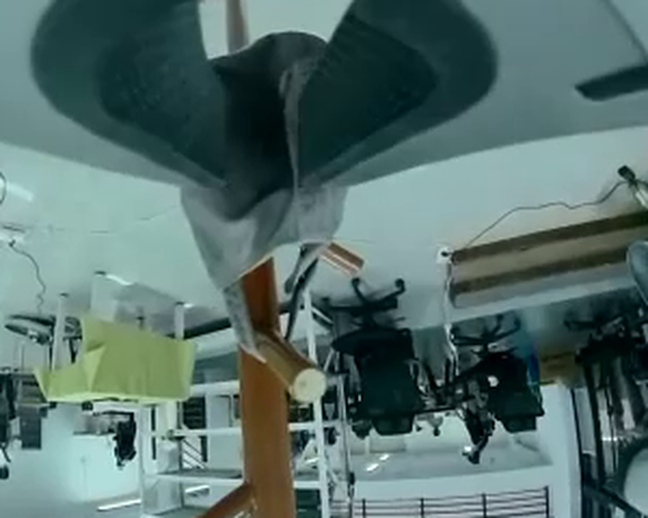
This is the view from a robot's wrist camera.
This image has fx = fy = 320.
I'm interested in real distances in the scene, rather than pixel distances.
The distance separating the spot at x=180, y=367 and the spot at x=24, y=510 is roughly 4.08 m.
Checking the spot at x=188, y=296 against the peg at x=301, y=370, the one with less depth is the peg at x=301, y=370.
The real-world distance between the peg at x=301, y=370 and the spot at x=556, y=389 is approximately 7.29 m.
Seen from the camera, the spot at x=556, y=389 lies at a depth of 5.42 m.
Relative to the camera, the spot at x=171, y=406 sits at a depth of 1.87 m.
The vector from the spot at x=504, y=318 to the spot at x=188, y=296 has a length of 2.55 m.
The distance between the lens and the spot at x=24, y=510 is 2.39 m.
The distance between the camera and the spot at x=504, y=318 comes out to 2.67 m.
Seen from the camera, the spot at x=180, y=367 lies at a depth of 1.94 m.
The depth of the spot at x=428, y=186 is 1.55 m.
